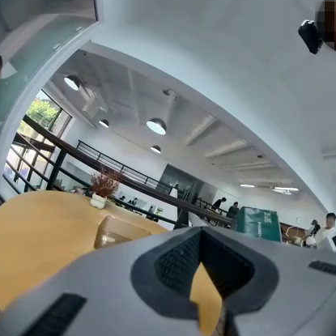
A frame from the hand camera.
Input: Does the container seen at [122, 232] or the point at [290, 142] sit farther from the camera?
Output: the point at [290, 142]
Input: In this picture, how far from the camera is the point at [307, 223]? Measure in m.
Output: approx. 2.60 metres
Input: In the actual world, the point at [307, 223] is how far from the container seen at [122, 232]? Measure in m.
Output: approx. 6.23 metres
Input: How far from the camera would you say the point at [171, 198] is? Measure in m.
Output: approx. 1.19 metres
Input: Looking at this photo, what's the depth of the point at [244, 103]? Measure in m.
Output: approx. 1.19 metres
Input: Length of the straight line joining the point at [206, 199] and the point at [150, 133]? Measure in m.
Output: approx. 4.46 metres
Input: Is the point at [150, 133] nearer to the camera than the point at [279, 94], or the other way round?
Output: the point at [279, 94]
